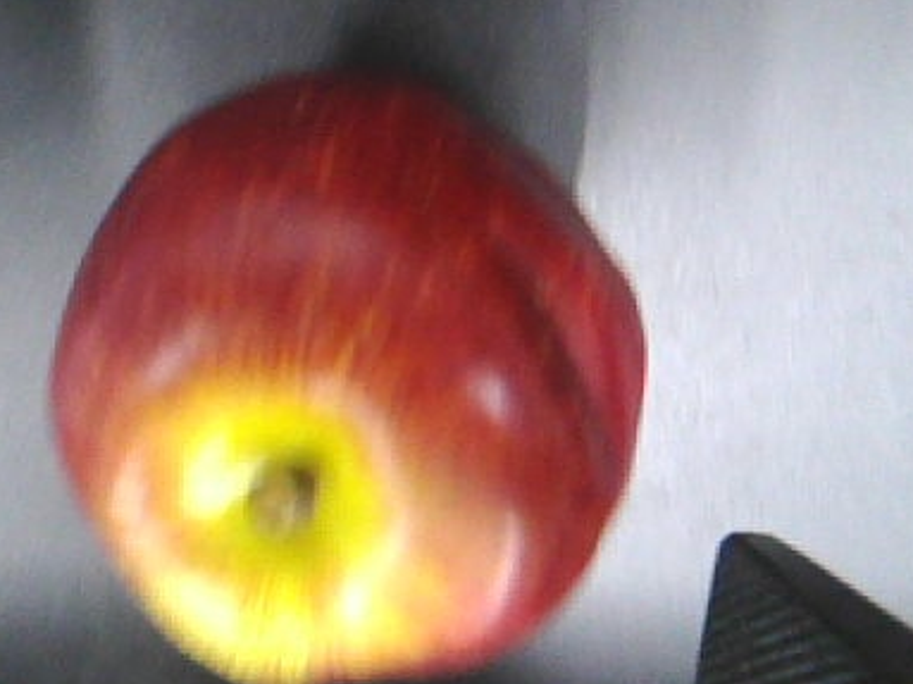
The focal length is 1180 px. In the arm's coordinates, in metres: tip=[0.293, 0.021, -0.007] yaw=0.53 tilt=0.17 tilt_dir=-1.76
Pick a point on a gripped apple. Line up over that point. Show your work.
Gripped apple: pixel (351, 353)
Spot straight below the gripper: (347, 562)
Error right in the picture ≈ -0.001 m
Error up in the picture ≈ 0.025 m
Picture right, in the arm's axes = (cos(yaw), sin(yaw)) = (cos(0.53), sin(0.53)) = (0.863, 0.506)
Picture up, in the arm's axes = (-sin(yaw), cos(yaw)) = (-0.506, 0.863)
Move = error right × picture right + error up × picture up = -0.001 × (0.863, 0.506) + 0.025 × (-0.506, 0.863) = (-0.014, 0.021) m
New position = tip + move = (0.293, 0.021) + (-0.014, 0.021) = (0.279, 0.042) m
Distance to move = √((-0.014)² + 0.021²) = 0.025 m
Lined up already (within 0.02 m)? 0.025 ≥ 0.02, so no
